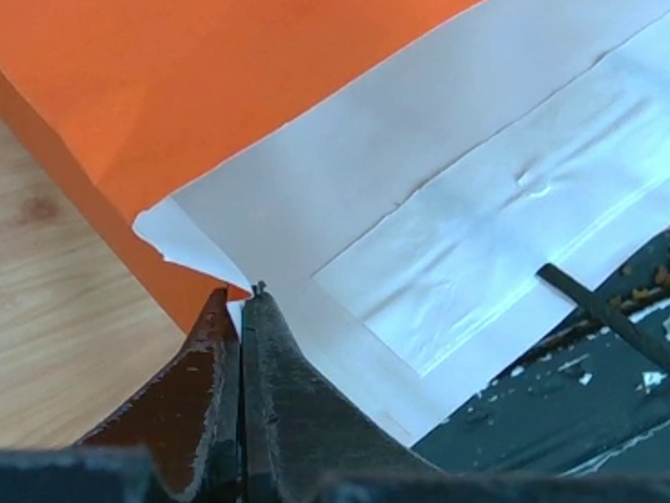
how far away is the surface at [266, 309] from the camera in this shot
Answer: 128mm
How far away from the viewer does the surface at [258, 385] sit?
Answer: 96mm
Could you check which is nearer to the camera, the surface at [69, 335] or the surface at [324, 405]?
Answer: the surface at [324, 405]
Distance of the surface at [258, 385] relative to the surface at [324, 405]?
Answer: 10mm
